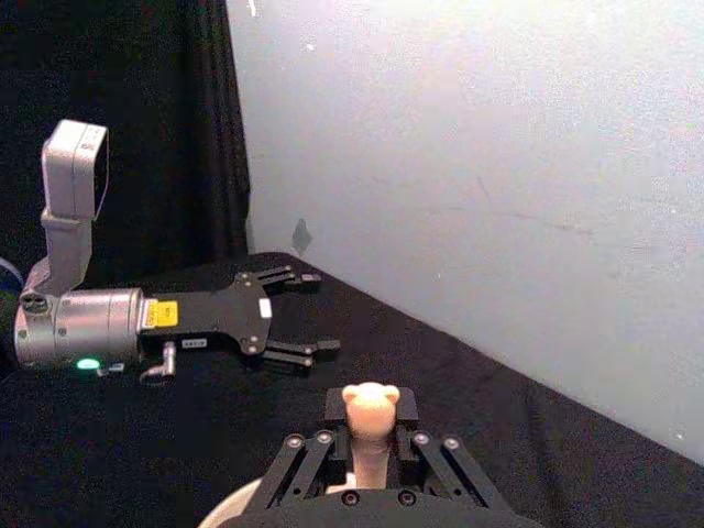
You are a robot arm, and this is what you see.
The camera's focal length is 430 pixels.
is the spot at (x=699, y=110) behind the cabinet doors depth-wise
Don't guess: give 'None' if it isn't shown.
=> None
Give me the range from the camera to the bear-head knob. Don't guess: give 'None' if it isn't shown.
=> Depth: 5.7 inches.
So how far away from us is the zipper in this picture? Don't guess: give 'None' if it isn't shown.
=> None
